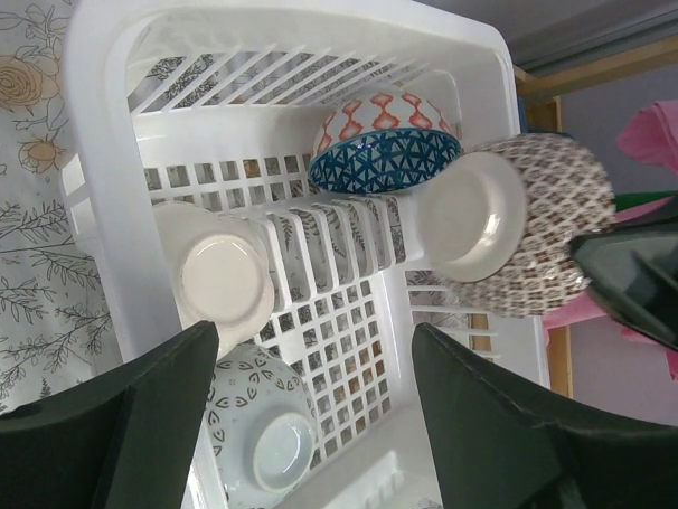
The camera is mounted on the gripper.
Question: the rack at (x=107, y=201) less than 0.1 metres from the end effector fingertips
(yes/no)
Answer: yes

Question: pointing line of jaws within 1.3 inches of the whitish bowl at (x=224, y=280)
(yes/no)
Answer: no

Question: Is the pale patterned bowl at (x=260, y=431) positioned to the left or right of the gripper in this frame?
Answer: left

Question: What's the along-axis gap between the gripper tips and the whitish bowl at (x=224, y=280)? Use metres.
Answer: 0.066 metres

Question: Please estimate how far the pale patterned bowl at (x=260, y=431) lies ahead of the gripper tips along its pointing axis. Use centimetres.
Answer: 1.2 centimetres

